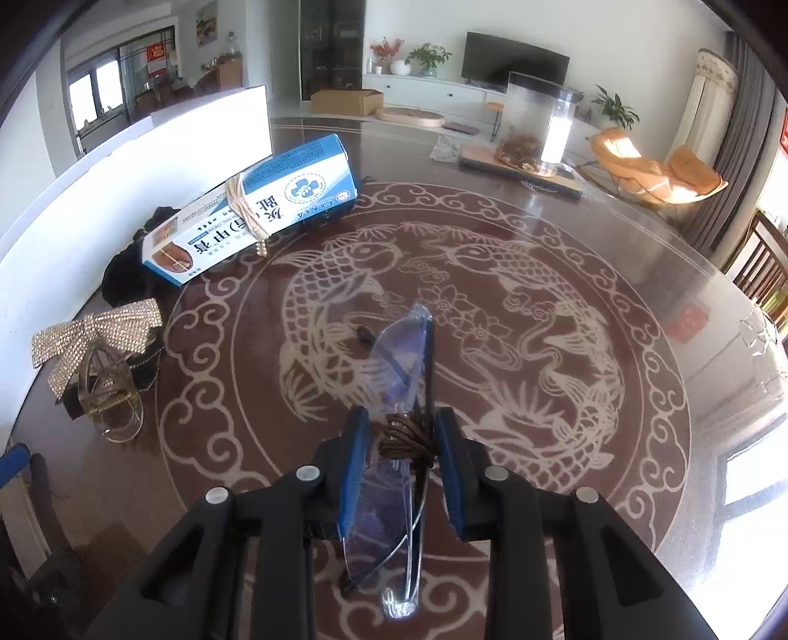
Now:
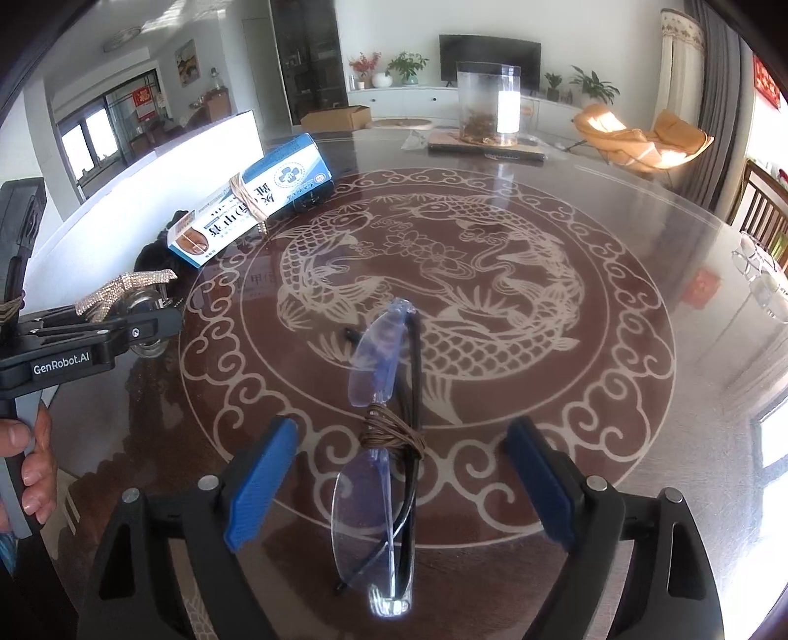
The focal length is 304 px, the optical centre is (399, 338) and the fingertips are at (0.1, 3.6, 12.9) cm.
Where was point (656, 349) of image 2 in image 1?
[675, 459]
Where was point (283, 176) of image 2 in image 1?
[297, 190]
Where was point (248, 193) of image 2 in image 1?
[248, 206]
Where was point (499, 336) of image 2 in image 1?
[543, 452]
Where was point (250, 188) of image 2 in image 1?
[252, 200]
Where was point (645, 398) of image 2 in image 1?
[657, 514]
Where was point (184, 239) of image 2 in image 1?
[163, 254]
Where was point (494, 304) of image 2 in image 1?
[540, 408]
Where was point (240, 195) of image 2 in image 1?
[237, 207]
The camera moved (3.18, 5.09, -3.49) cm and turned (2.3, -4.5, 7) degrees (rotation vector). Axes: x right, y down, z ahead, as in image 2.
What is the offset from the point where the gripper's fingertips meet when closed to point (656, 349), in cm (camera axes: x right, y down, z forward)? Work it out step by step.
In image 1: (675, 459)
Lens distortion: too large to triangulate
Estimated depth ≈ 13.6 cm
Right of the camera ≈ 15.7 cm
Down from the camera ≈ 0.7 cm
From the fingertips = (right, down, depth) - fingertips = (15.7, 0.7, 13.6) - (0.1, 3.6, 12.9) = (15.6, -2.9, 0.7) cm
If I closed now, would that point be between the fingertips? no
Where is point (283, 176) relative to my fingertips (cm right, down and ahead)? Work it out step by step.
In image 1: (297, 190)
Lens distortion: too large to triangulate
Estimated depth ≈ 19.3 cm
Right of the camera ≈ -8.7 cm
Down from the camera ≈ -12.1 cm
From the fingertips = (right, down, depth) - fingertips = (-8.7, -12.1, 19.3) - (0.1, 3.6, 12.9) = (-8.8, -15.7, 6.4) cm
If I closed now, would that point be between the fingertips? no
